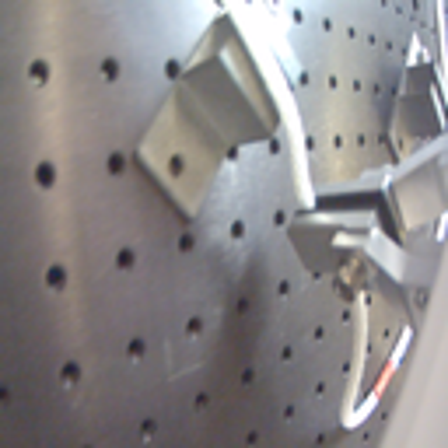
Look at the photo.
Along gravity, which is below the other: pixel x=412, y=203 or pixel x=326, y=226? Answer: pixel x=326, y=226
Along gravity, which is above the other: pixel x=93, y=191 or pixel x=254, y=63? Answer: pixel x=254, y=63
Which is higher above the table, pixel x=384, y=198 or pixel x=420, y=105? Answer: pixel x=384, y=198
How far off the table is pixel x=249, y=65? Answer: around 1.1 in
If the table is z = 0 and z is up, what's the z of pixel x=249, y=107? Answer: around 1.0 in
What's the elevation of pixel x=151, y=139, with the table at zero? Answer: around 0.0 in
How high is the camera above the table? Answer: around 4.5 in
